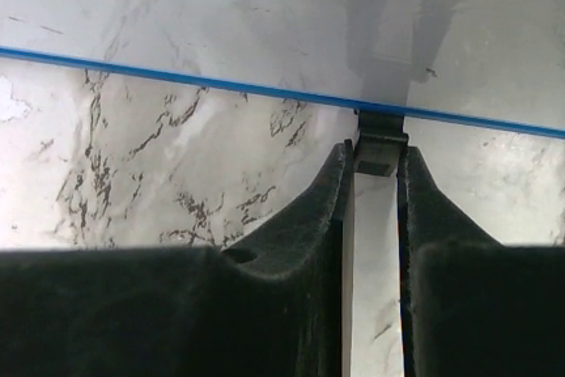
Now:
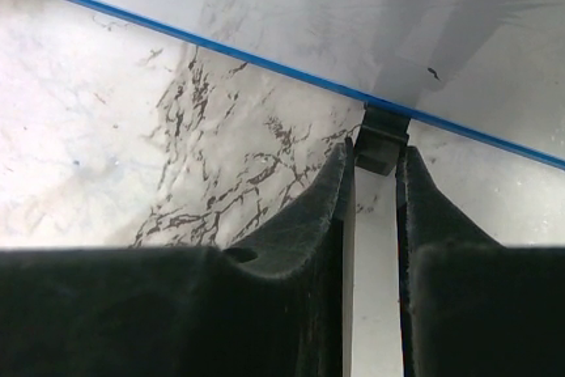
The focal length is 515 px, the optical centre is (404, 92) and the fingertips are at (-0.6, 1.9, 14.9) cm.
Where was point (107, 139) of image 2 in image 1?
[5, 241]
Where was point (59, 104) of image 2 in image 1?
out of view
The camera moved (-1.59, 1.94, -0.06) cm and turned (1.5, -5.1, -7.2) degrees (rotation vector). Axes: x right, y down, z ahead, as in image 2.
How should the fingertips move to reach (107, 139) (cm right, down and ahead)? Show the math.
Same point in image 1: (5, 241)
Lens distortion: small
Corrected for the turn = (5, 241) rotated by (-1.5, 5.1, 7.2) degrees = (56, 200)
Disparity in y = 200 - 139 = 61 px
Pixels from centre = 200 - 92 = 108 px
Depth = (focal length × move down - pixels from centre × move ahead) / disparity = (515 × 1.94 - 108 × (-0.06)) / 61 = (999.1 - (-6.48)) / 61 = 1005.58 / 61 = 16.5 cm
Right of the camera = (x - centre x) × depth / focal length = (107 - 404) × 16.5 / 515 = -9.5 cm
Down from the camera = (y - centre y) × depth / focal length = (139 - 92) × 16.5 / 515 = 1.5 cm
Offset = (right, down, depth) - fingertips = (-9.5, 1.5, 16.5) - (-0.6, 1.9, 14.9) = (-8.9, -0.4, 1.6) cm
Between the fingers? no
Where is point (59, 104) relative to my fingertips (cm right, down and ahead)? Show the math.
Same point in image 1: out of view, so can't triangulate
Depth ≈ 16.0 cm
Right of the camera ≈ -10.9 cm
Down from the camera ≈ 0.4 cm
Offset = (right, down, depth) - fingertips = (-10.9, 0.4, 16.0) - (-0.6, 1.9, 14.9) = (-10.3, -1.5, 1.1) cm
Between the fingers? no
